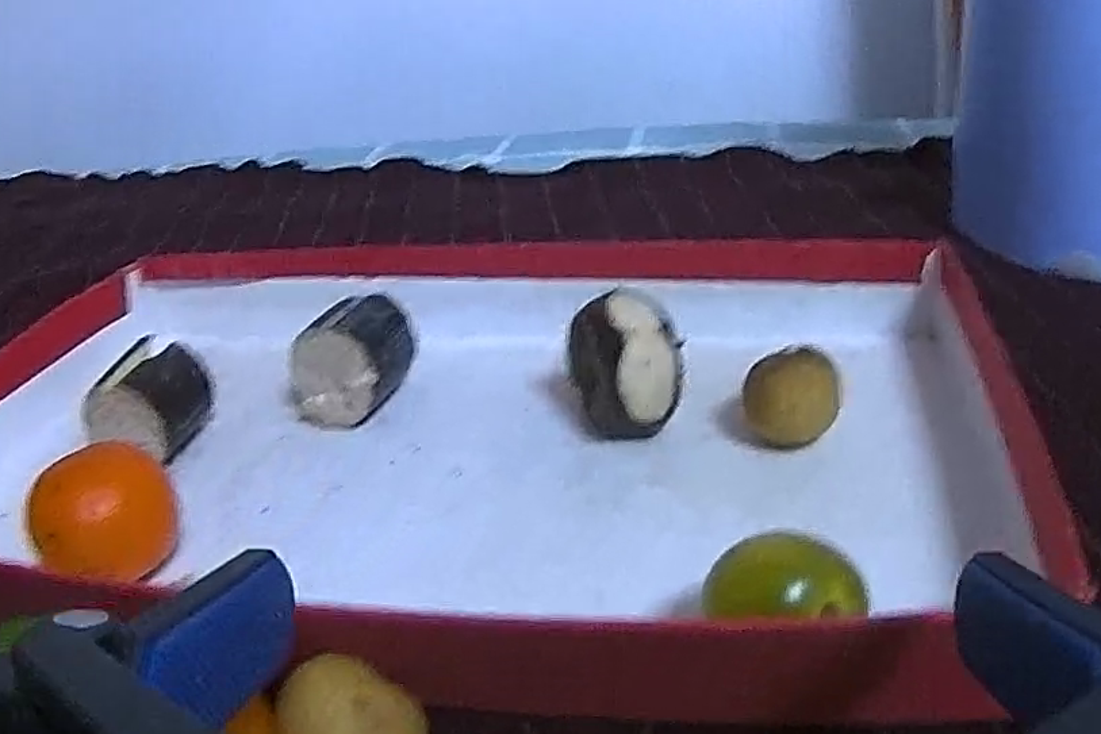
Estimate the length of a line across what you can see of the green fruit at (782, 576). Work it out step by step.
Physical size ≈ 3.0 cm
Endpoints: (708, 576), (862, 576)
Size in pixels = 862 − 708 = 154 px
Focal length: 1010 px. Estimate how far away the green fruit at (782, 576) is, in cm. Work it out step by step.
Distance from the camera = focal length × physical size / size in pixels = 1010 × 3.0 / 154 = 19.7 cm
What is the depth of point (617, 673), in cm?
18.3
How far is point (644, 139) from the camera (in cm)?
65.4
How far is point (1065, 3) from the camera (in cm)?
36.9
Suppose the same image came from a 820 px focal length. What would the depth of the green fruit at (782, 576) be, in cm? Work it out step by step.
Distance from the camera = focal length × physical size / size in pixels = 820 × 3.0 / 154 = 16.0 cm
